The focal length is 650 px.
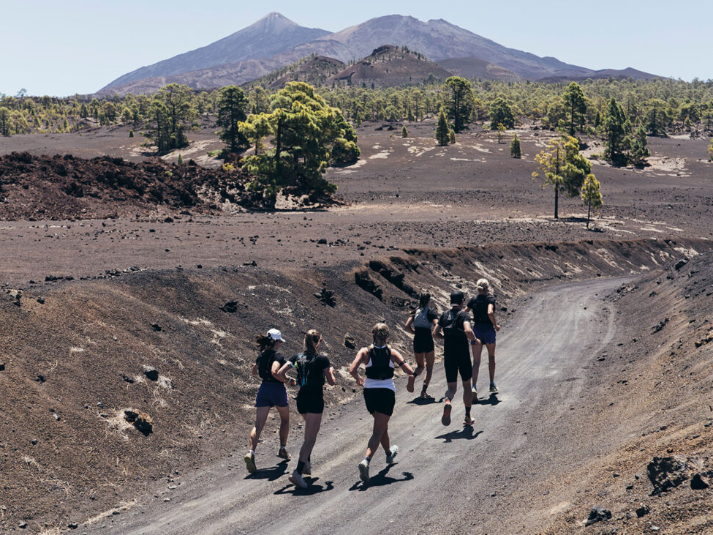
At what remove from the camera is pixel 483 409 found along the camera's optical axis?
47.1 ft

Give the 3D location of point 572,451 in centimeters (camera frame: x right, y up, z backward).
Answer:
(352, -300, -1067)

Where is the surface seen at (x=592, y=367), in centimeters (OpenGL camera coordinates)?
(676, -285, -1876)

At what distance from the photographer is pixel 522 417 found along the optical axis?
13584 millimetres

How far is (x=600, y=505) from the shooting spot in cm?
778

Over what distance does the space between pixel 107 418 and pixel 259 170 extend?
44.5 meters

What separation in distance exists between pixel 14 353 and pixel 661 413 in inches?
461

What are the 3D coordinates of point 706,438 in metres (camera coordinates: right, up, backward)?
(4.59, -2.23, -8.61)

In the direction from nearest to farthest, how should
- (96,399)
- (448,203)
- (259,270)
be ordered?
(96,399) < (259,270) < (448,203)

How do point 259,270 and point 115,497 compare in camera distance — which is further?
point 259,270

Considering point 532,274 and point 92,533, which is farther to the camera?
point 532,274

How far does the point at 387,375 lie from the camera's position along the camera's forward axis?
33.6 feet

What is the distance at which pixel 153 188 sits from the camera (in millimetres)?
47316

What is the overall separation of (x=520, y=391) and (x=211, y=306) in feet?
27.8

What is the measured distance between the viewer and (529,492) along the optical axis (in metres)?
9.25

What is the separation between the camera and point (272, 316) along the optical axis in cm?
1905

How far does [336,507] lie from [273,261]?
16.6m

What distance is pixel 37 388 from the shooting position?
11660 mm

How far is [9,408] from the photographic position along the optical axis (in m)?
10.9

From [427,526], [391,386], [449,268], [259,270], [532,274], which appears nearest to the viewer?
[427,526]

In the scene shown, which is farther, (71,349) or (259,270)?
(259,270)

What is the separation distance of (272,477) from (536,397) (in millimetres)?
7158

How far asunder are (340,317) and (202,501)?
11328 mm
